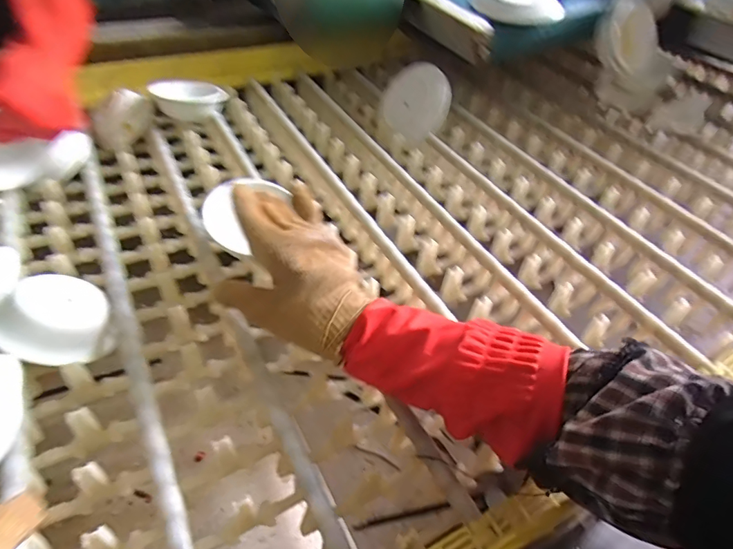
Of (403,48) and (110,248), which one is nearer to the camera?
(110,248)

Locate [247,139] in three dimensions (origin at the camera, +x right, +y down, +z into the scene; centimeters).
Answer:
(-21.2, -24.1, 82.4)

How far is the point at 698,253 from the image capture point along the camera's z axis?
0.626m

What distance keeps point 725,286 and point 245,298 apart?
60.9 cm

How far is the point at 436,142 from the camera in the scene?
0.769 metres

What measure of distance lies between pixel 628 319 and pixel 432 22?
23.16 inches

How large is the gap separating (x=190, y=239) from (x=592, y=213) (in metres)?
0.561

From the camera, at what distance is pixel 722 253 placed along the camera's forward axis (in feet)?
1.994

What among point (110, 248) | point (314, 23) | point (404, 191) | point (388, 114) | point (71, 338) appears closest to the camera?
point (71, 338)

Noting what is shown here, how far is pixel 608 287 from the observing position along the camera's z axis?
21.51 inches

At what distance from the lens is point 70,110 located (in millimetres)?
594

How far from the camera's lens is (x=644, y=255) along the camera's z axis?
23.58 inches

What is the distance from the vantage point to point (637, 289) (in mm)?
582

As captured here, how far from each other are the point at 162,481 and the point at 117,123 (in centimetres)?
58.8

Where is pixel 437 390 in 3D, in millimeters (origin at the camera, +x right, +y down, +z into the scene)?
(58, 95, 377)

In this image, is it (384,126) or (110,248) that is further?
(384,126)

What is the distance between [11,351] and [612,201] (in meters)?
0.768

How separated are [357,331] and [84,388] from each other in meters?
0.278

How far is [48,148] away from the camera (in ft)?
2.040

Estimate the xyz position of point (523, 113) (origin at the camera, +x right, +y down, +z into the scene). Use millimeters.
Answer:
(291, -300, 853)

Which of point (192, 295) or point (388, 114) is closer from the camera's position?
point (192, 295)

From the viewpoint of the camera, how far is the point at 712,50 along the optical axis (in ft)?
2.556

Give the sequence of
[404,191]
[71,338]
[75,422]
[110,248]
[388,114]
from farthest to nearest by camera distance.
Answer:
[388,114] > [404,191] > [110,248] > [71,338] > [75,422]
